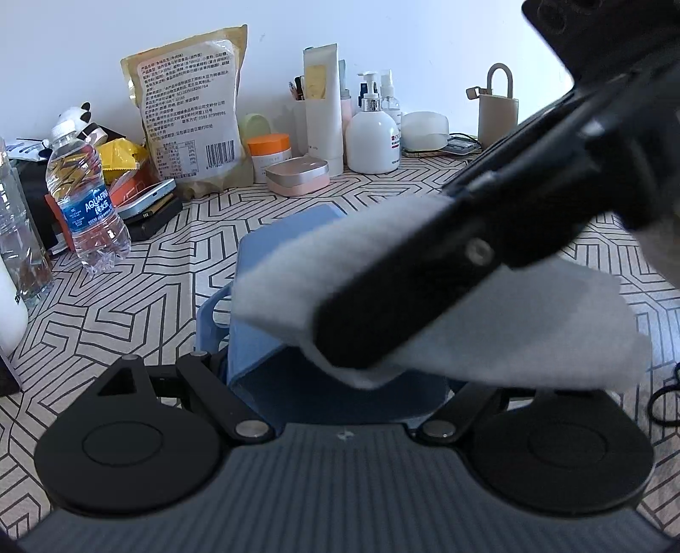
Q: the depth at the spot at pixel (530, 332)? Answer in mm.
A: 62 millimetres
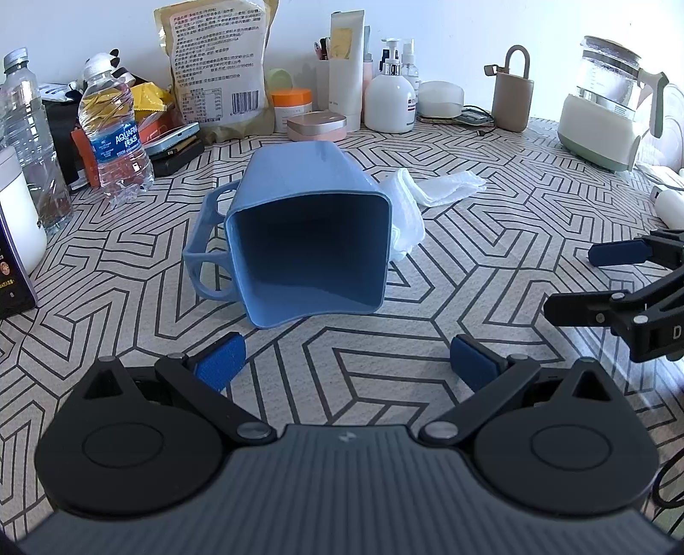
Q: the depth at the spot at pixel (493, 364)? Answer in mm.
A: 100 millimetres
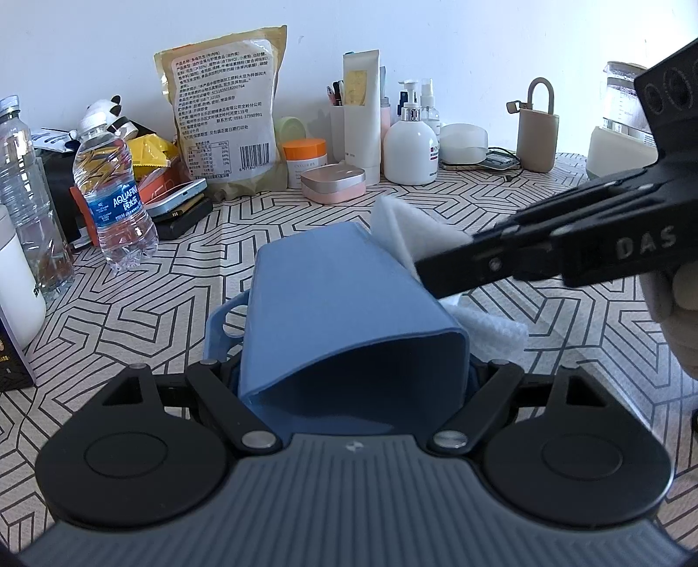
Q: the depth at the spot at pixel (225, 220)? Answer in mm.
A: 347 millimetres
